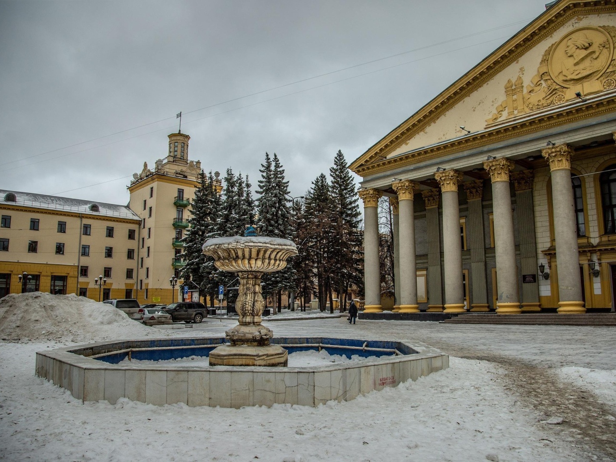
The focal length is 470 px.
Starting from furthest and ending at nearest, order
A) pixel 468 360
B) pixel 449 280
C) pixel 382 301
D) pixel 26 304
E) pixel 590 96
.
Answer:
pixel 382 301, pixel 449 280, pixel 590 96, pixel 26 304, pixel 468 360

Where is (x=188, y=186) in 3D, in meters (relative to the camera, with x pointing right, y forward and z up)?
(-15.76, 62.80, 5.88)

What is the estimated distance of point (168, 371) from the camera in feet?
22.0

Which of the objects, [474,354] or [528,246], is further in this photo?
[528,246]

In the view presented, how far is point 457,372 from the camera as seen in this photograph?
28.7 ft

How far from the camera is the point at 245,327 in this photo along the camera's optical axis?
30.2 feet

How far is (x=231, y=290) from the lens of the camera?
46472 mm

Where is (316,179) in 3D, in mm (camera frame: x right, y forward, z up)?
(1091, 56928, 6173)

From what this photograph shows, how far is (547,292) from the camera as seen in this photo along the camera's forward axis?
27.4 meters

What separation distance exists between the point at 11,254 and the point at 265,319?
32.6 meters

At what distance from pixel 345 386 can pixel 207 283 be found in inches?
1619

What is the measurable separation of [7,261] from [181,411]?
5410 cm

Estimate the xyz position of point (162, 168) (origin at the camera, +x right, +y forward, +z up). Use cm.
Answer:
(-1896, 6212, 813)

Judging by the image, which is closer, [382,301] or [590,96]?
[590,96]

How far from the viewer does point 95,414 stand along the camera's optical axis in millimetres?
6196

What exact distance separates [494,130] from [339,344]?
1927 centimetres

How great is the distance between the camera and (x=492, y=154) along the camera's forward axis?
88.8ft

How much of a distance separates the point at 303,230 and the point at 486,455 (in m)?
44.4

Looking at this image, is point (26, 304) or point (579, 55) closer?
point (26, 304)

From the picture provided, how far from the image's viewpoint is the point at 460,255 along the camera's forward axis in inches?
1112

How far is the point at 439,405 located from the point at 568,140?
72.6ft

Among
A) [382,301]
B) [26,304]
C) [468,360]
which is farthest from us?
[382,301]

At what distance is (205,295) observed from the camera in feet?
157
